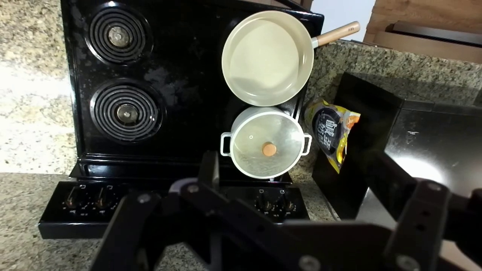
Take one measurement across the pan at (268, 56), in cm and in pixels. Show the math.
Real size ≈ 24.8 cm
Opposite edges: (252, 15), (310, 72)
Size in pixels = √((310 − 252)² + (72 − 15)²) = 81 px
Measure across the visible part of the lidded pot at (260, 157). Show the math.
Real size ≈ 23.9 cm
Opposite edges: (241, 171), (290, 115)
Size in pixels = √((290 − 241)² + (171 − 115)²) = 74 px
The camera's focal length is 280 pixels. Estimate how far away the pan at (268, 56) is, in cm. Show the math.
Depth = focal length × real size ÷ size in pixels = 280 × 24.8 ÷ 81 = 85.7 cm
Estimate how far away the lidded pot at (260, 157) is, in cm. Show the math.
Depth = focal length × real size ÷ size in pixels = 280 × 23.9 ÷ 74 = 90.4 cm
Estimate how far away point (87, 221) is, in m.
0.72
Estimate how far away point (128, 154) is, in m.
0.94
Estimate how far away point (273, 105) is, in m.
0.89
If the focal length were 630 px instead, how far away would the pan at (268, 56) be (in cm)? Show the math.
Depth = focal length × real size ÷ size in pixels = 630 × 24.8 ÷ 81 = 192.9 cm
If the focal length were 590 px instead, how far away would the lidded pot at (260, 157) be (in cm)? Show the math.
Depth = focal length × real size ÷ size in pixels = 590 × 23.9 ÷ 74 = 190.6 cm
